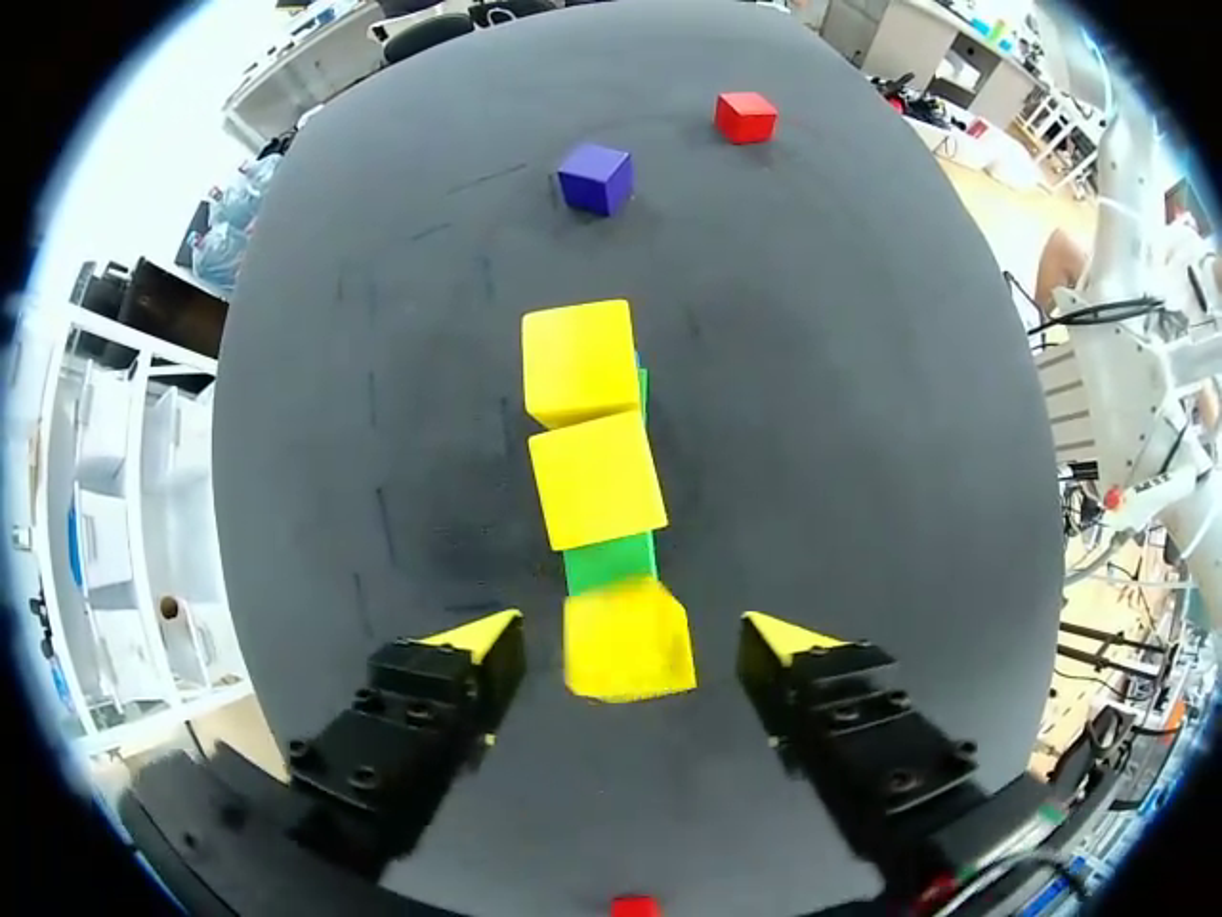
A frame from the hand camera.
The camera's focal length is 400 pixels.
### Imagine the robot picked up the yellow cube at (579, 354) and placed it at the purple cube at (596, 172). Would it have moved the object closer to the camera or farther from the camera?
Farther

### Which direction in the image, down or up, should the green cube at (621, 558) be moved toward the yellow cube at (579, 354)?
Up

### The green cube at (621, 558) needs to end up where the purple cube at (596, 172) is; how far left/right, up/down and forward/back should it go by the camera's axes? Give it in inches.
Left 0.6 inches / up 7.3 inches / forward 1.9 inches

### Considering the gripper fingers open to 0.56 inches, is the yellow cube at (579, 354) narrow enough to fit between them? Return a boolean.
False

